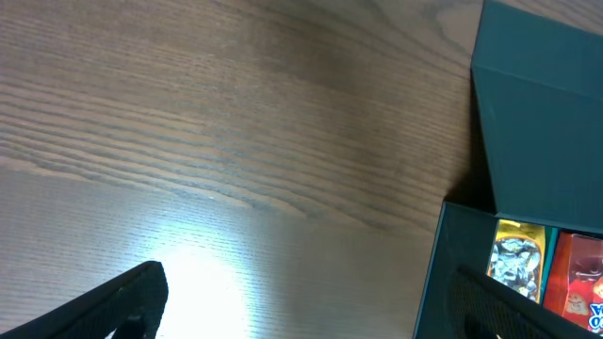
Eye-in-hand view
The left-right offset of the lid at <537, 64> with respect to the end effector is 29 centimetres right.
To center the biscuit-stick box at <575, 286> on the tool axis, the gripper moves 29 centimetres right and 18 centimetres down.
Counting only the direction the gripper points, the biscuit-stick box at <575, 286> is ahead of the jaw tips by 17 centimetres.
